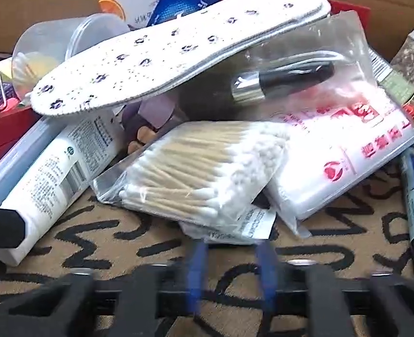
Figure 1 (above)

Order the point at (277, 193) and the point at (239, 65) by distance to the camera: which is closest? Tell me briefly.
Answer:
That's the point at (277, 193).
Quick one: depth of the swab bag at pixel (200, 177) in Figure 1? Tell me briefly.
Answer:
It's 0.178 meters away.
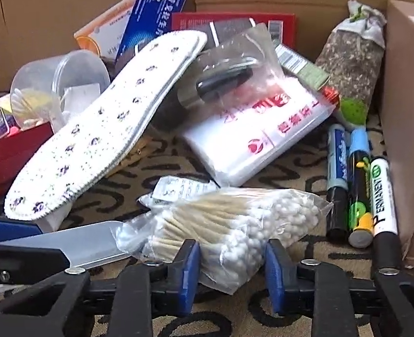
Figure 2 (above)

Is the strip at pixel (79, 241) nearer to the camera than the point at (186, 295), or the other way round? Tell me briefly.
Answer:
The point at (186, 295) is closest.
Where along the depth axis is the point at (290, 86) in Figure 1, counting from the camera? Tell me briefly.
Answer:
Roughly 0.213 meters.
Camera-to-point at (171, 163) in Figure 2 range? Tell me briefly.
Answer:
0.305 meters from the camera.
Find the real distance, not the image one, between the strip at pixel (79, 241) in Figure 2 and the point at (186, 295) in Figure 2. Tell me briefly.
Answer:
I'd say 0.105 meters.
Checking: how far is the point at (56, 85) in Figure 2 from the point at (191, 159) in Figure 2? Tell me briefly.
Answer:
I get 0.151 meters.
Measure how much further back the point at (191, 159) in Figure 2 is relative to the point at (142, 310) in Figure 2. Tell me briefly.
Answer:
Roughly 0.230 meters farther from the camera.
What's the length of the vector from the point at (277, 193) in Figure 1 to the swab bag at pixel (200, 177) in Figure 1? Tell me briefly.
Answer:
They're about 0.046 meters apart.
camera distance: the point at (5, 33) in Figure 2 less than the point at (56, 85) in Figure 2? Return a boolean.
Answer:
False
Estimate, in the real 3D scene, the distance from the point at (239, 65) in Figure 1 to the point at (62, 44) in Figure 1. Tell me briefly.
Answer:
Approximately 0.142 meters.
